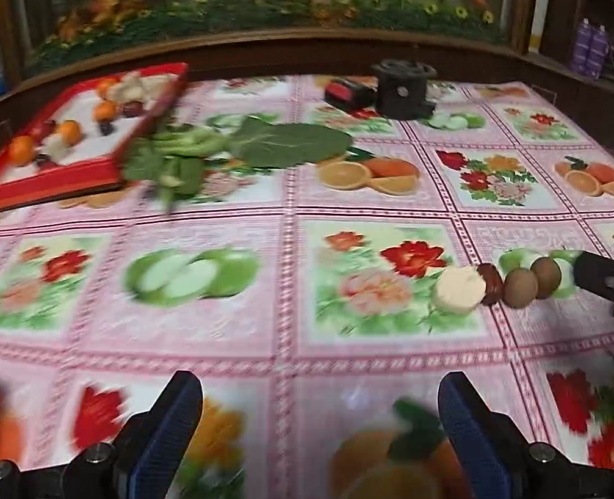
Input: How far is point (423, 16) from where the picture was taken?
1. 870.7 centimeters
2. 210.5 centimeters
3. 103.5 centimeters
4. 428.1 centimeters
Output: 3.
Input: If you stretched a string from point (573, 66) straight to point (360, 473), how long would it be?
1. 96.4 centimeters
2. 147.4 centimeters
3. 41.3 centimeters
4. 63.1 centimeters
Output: 2.
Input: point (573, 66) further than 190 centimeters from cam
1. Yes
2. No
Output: 2.
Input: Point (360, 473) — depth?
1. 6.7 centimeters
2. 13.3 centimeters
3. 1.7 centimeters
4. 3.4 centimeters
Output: 2.
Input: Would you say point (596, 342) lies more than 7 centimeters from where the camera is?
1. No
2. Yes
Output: 2.
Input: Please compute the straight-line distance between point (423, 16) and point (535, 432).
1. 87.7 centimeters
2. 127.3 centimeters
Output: 2.
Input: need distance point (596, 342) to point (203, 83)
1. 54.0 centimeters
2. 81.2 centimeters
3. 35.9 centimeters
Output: 1.
